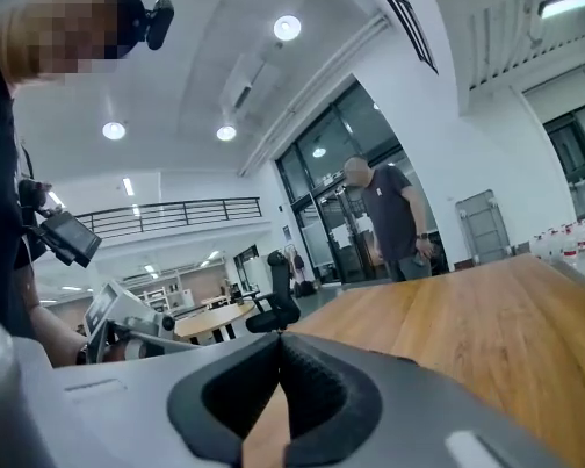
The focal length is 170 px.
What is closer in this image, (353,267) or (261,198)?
(353,267)

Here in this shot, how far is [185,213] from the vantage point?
3.846 metres

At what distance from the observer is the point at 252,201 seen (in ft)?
16.935

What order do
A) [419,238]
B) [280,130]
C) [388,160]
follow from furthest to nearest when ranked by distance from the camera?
[280,130] → [388,160] → [419,238]

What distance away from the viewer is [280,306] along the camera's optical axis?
163.5 centimetres

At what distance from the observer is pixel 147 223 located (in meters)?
3.287

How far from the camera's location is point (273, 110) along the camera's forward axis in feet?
12.720

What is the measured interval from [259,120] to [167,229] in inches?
137.90

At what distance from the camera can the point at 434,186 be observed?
2.300 meters

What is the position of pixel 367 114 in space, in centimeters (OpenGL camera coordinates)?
(150.8, 240.3, -303.1)

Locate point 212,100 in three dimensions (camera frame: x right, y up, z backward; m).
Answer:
(-1.714, 3.006, -3.172)

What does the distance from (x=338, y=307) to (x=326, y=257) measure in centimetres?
363.5

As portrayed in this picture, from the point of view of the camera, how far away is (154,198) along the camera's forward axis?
358.8 cm

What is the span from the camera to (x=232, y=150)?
4752 mm

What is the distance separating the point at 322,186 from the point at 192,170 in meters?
3.531

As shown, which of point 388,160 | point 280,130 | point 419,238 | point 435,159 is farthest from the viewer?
point 280,130

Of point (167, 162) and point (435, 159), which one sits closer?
point (435, 159)

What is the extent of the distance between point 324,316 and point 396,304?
0.327 m

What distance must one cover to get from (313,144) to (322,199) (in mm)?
1372

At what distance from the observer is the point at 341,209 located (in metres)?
3.867

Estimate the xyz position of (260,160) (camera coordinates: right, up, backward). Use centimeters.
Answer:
(-92.5, 217.3, -494.3)

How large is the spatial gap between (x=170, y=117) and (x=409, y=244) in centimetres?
483.1

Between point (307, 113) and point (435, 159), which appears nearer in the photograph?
point (435, 159)
